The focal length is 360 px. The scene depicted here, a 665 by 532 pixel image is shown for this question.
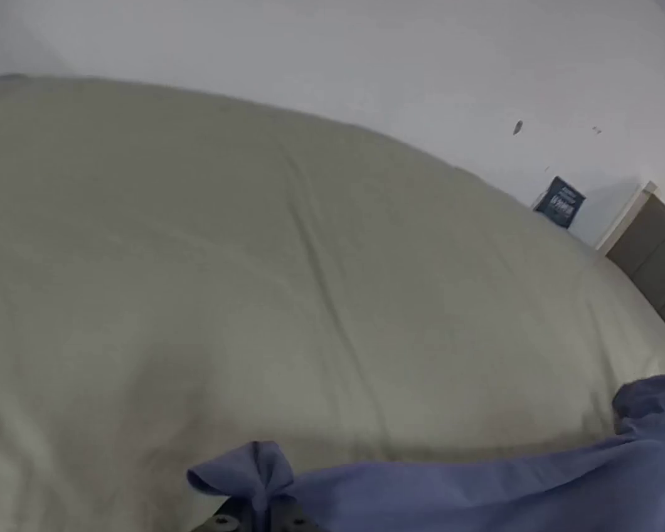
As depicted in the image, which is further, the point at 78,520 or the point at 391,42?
the point at 391,42

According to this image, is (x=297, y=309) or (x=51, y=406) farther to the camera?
(x=297, y=309)

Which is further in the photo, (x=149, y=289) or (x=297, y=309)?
(x=297, y=309)

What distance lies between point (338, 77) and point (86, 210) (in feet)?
2.361

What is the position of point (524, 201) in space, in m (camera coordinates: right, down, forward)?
(0.624, -0.231, 1.073)

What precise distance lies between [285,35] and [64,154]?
60.6 centimetres

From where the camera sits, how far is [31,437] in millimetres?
127

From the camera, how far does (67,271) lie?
0.715 ft

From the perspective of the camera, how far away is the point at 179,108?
0.567 m

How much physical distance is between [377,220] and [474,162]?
691mm

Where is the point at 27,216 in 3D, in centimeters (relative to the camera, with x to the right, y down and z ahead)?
(-26.8, -6.2, 24.4)

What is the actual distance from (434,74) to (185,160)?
0.713 metres

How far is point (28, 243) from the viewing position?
0.223 m

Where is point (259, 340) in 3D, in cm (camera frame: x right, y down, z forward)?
(-5.0, 5.1, 23.8)

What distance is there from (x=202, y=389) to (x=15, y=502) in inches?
5.08

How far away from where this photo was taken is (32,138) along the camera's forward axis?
1.164 feet

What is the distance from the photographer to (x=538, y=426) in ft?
0.950

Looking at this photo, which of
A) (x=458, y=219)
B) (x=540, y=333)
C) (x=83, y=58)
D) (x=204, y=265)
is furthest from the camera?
(x=83, y=58)

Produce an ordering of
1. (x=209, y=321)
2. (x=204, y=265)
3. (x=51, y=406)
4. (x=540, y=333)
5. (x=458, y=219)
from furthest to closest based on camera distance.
(x=458, y=219) → (x=540, y=333) → (x=204, y=265) → (x=209, y=321) → (x=51, y=406)

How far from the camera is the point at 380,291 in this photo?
13.26 inches

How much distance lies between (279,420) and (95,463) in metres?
0.111

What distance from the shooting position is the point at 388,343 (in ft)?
0.945

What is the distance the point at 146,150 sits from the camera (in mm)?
400
